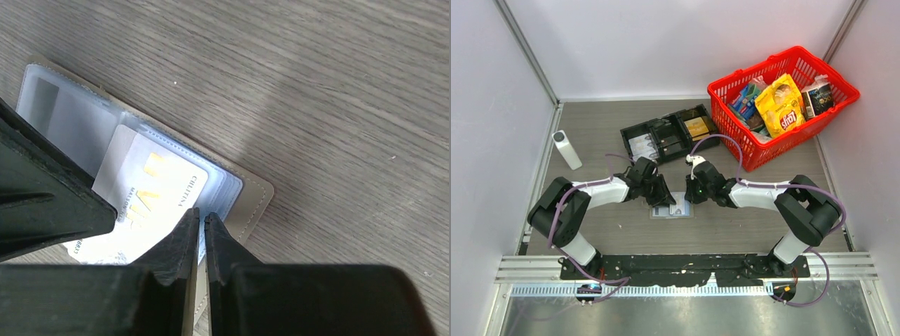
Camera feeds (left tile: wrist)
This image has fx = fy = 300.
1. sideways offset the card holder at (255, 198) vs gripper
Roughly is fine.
right by 0.03 m
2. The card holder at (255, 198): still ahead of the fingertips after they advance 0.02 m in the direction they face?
no
